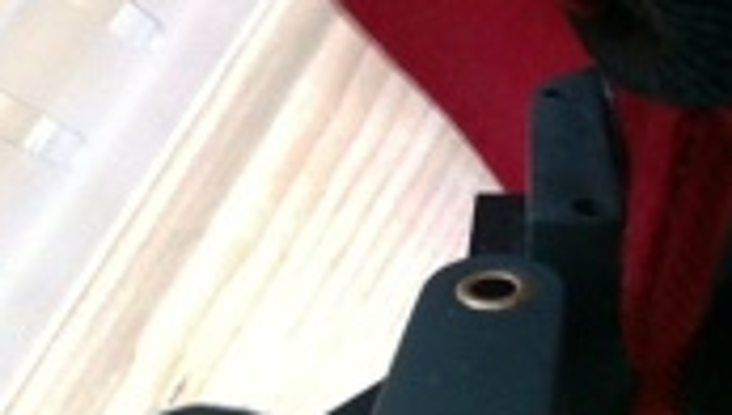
depth from camera for the spot at x=255, y=57
a: 60 cm
b: 14 cm
c: 29 cm
c

Between the spot at x=40, y=281 and the spot at x=526, y=277, what's the distance?
a: 22 cm
b: 10 cm
a

What distance is the spot at x=69, y=61 from the camera at?
a: 13 cm
b: 26 cm
b

